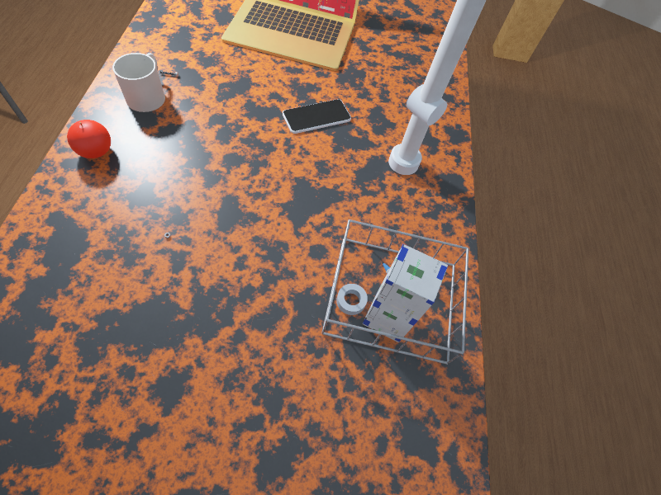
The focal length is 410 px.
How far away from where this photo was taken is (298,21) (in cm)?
118.1

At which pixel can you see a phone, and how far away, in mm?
(316, 115), 1011 mm

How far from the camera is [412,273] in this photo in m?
0.61

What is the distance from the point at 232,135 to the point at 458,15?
53.9cm

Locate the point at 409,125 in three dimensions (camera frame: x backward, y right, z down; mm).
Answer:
(-864, 165, -255)

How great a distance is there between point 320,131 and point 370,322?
1.628ft

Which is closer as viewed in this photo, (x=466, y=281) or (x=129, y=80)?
(x=466, y=281)

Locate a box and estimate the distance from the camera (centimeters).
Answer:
[406,292], 60.1 centimeters

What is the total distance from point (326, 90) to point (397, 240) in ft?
1.53

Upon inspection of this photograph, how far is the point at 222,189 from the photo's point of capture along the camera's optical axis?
88.5cm

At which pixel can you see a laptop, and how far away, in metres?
(295,29), 1.161 metres

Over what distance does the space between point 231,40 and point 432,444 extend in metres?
1.07

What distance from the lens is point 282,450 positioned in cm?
65.3

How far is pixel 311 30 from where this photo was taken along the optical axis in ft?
3.83

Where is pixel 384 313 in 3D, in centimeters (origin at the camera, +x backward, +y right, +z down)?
(-68.8, 9.0, 11.0)

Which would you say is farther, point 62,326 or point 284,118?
point 284,118

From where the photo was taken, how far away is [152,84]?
92.3cm

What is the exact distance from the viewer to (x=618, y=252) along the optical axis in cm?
207.6

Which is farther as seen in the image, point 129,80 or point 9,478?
point 129,80

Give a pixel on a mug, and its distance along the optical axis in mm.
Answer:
(142, 88), 914 mm

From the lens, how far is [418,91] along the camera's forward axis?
803 millimetres
